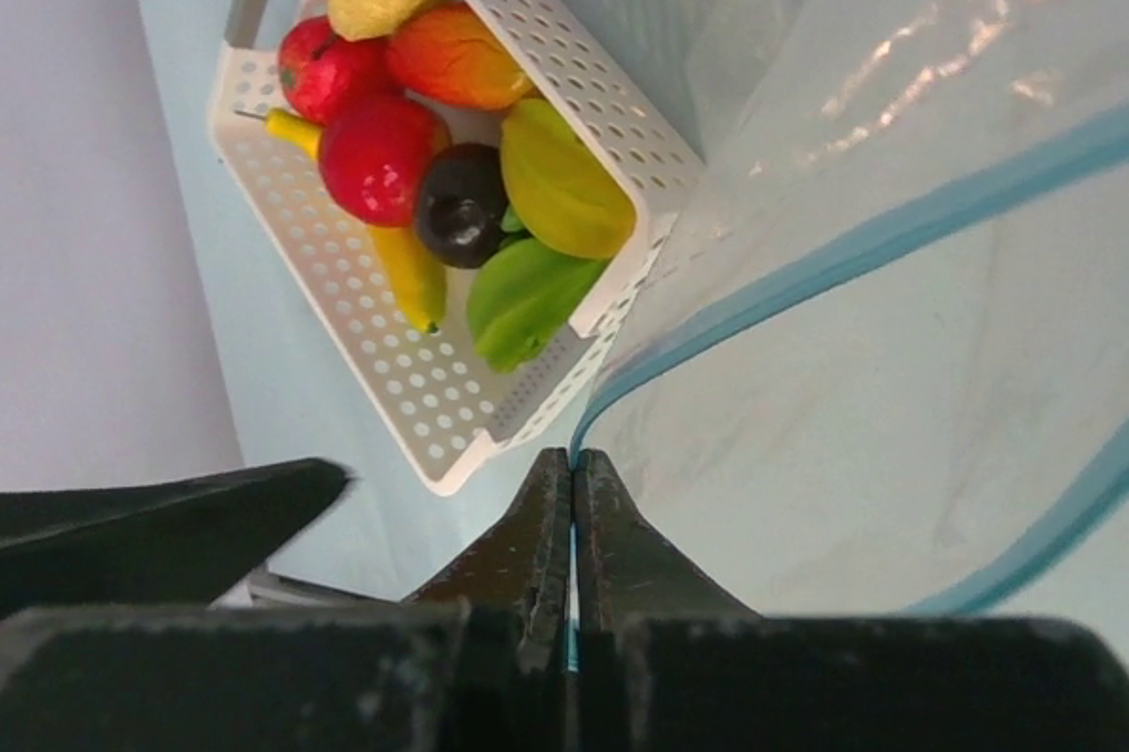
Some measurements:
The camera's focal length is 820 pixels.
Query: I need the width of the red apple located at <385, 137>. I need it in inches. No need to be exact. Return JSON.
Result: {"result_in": 2}
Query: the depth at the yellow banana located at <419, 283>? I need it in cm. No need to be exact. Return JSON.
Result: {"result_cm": 46}
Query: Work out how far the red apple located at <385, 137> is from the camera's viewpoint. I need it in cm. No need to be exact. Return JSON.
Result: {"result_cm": 43}
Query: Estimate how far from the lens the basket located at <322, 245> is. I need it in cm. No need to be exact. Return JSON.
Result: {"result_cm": 49}
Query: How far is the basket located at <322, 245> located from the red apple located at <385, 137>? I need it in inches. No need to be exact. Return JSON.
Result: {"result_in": 4}
